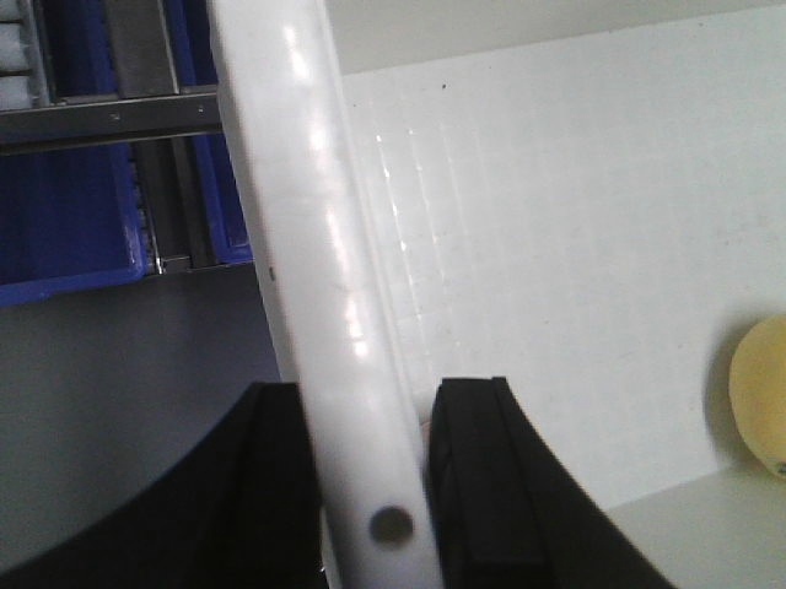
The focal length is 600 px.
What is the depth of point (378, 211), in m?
0.304
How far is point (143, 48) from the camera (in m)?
0.351
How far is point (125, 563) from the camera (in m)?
0.062
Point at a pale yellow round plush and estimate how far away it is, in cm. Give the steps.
Pixel: (757, 379)
Edges: (757, 324), (757, 457)
Size in pixels = 457 − 324 = 133 px
True size ≈ 7.1 cm
Depth = focal length × true size / size in pixels = 600 × 7.1 / 133 = 32.0 cm
